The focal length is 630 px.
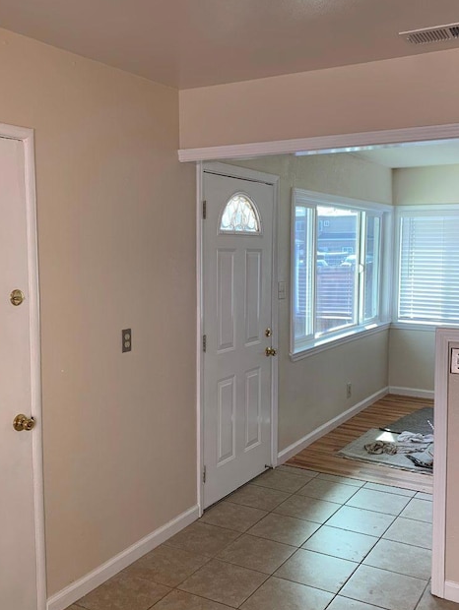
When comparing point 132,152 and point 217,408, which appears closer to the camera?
point 132,152

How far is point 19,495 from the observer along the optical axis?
257 centimetres

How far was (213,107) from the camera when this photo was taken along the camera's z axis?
3.32 meters

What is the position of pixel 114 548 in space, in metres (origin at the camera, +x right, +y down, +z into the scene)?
(-0.57, 1.21, 3.11)

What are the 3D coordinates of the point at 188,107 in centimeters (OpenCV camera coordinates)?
(-22, -108, 341)

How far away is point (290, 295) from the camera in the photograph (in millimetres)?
4720

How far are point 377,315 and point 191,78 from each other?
4.22m

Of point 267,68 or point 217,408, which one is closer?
point 267,68

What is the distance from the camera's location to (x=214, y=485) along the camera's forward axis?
12.8 ft

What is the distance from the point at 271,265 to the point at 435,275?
3.03 metres

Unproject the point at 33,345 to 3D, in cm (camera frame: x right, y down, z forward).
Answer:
(-81, 17, 258)

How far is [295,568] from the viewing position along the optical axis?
3.16 meters

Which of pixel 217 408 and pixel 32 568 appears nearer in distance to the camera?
pixel 32 568

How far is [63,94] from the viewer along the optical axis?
268 cm

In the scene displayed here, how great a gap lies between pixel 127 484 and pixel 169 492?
403mm

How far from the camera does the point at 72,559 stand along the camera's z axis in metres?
2.85

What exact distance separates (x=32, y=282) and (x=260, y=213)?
2022 mm

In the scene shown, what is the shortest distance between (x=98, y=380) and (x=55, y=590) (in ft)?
3.09

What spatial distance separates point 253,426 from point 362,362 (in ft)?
7.39

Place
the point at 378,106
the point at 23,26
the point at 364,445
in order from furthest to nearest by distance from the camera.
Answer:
the point at 364,445, the point at 378,106, the point at 23,26

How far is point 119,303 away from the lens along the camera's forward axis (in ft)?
9.99

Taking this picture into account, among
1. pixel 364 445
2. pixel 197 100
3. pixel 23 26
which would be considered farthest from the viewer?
pixel 364 445

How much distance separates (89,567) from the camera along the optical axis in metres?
2.95
